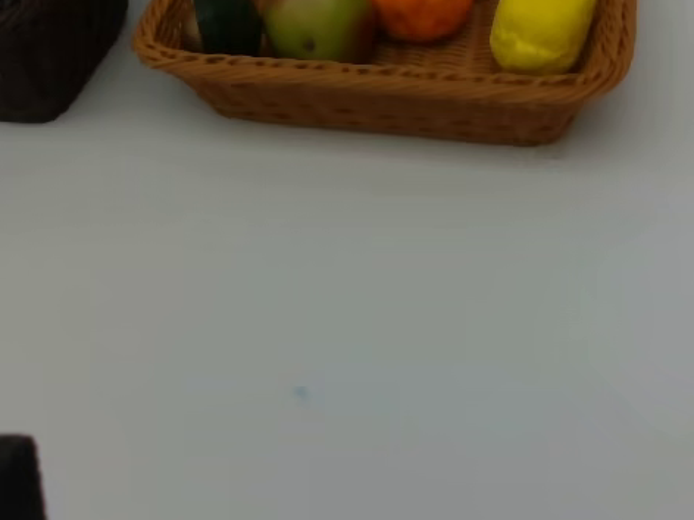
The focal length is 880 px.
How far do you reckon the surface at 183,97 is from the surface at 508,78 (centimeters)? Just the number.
24.1
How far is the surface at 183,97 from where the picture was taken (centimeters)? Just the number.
61.7
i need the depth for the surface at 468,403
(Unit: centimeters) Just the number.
43.0
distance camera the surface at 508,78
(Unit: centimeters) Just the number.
48.5
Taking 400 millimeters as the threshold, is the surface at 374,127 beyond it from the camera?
Yes.
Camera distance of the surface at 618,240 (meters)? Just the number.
0.488
